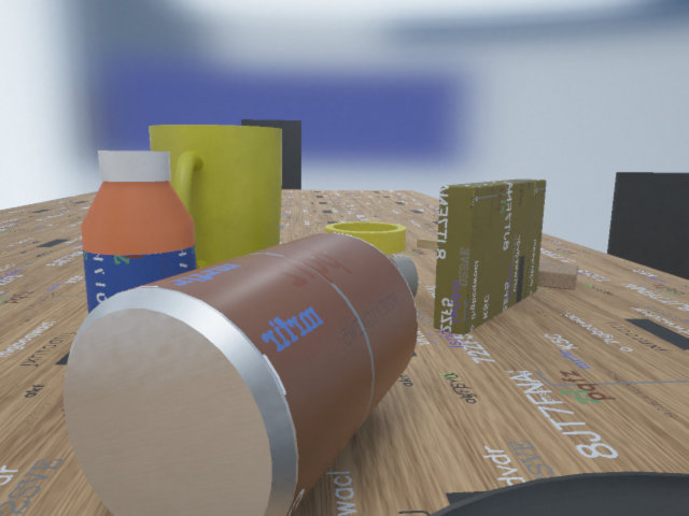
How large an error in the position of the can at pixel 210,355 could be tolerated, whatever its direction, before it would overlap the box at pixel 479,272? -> 10.1 centimeters
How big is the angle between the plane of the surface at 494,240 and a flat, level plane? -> 90°
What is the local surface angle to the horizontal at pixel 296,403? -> 72°
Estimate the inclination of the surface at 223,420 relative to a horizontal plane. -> 90°
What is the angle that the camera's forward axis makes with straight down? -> 79°
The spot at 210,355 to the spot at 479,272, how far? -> 22.9 centimeters
